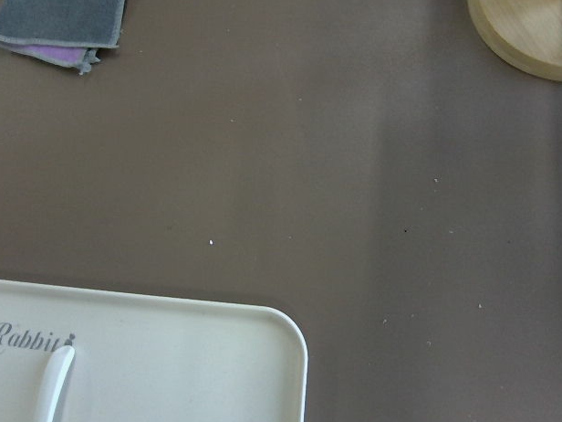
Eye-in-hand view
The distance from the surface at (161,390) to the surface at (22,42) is 34.4 cm.
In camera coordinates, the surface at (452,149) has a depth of 31.4 cm.
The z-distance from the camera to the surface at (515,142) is 30.6 cm.
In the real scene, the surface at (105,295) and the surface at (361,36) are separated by 29.5 cm, point to point.
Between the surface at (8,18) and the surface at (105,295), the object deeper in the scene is the surface at (8,18).
